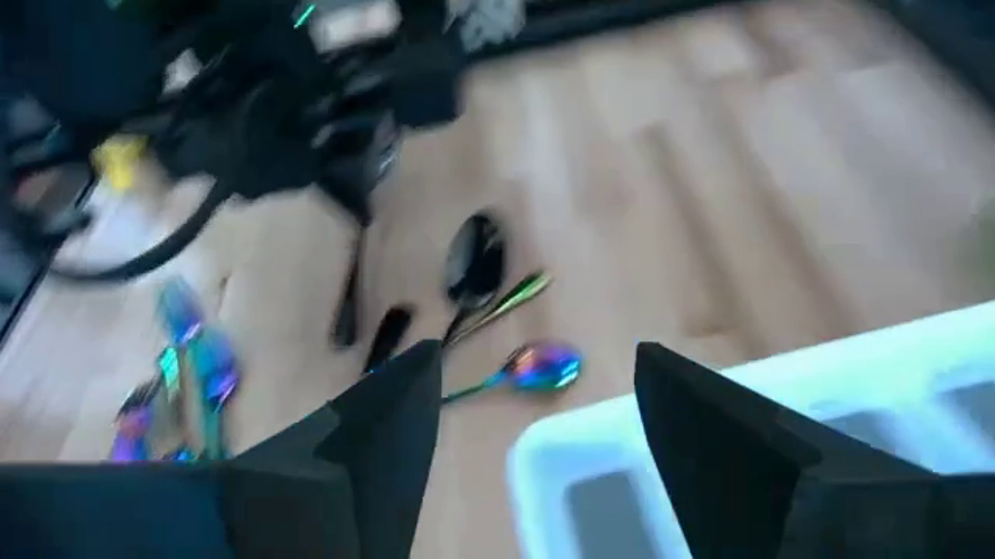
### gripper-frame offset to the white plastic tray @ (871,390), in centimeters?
16.6cm right, 7.7cm down, 10.7cm forward

